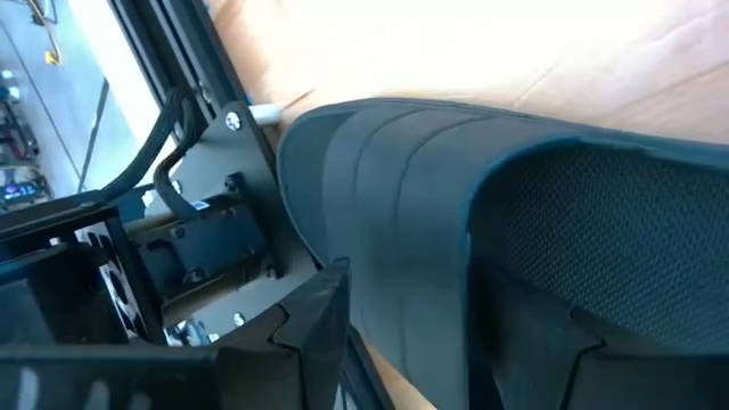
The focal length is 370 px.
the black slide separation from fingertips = 4.0 cm.
